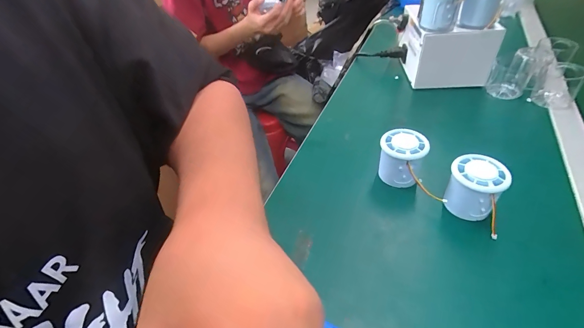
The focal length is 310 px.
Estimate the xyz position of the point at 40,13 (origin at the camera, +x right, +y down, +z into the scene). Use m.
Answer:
(-0.142, -0.085, 0.175)

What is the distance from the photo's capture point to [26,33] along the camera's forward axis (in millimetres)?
171

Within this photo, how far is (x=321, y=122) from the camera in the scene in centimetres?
50.2

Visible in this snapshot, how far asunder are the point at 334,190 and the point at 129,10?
309 millimetres

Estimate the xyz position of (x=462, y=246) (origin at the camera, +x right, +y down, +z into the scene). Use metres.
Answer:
(0.184, 0.089, 0.334)

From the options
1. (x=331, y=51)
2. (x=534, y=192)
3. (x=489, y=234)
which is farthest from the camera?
(x=331, y=51)

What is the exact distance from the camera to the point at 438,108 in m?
0.517

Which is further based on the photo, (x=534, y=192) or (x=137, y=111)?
(x=534, y=192)

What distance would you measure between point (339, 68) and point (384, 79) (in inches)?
19.54

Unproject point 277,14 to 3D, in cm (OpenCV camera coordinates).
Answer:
(-3.2, -33.5, 69.1)

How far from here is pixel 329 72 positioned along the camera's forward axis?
3.709ft

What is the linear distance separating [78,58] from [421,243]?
352mm

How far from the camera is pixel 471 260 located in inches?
12.67

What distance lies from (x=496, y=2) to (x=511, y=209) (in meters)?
0.344

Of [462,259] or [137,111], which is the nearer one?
[137,111]

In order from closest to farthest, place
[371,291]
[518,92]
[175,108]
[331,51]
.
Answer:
1. [175,108]
2. [371,291]
3. [518,92]
4. [331,51]

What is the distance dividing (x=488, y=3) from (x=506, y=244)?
394 mm

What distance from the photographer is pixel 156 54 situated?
0.779 ft

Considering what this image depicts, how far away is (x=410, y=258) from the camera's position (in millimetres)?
330

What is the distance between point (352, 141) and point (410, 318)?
0.267 m

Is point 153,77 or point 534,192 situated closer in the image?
point 153,77

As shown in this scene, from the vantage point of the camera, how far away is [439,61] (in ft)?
2.004

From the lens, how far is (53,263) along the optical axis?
18.3 centimetres
